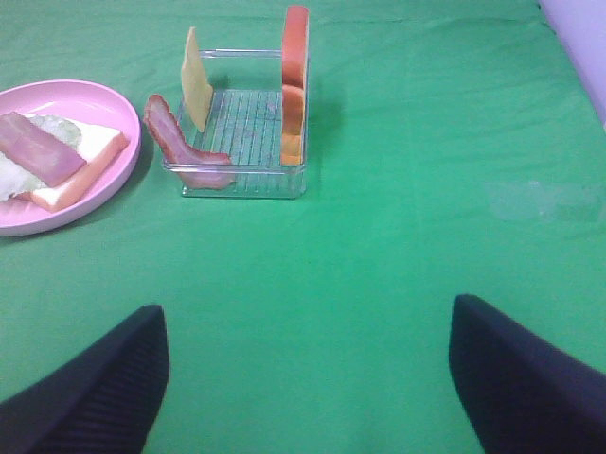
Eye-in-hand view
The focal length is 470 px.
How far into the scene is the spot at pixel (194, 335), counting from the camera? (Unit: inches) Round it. 15in.
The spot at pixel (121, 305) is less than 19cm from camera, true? Nope.
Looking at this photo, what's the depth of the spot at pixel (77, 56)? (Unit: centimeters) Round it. 62cm.
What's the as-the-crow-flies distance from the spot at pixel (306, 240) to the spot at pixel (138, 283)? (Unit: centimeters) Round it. 15cm.
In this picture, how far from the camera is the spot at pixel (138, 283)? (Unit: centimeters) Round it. 41cm.
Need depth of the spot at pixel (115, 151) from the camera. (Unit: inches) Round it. 20in.
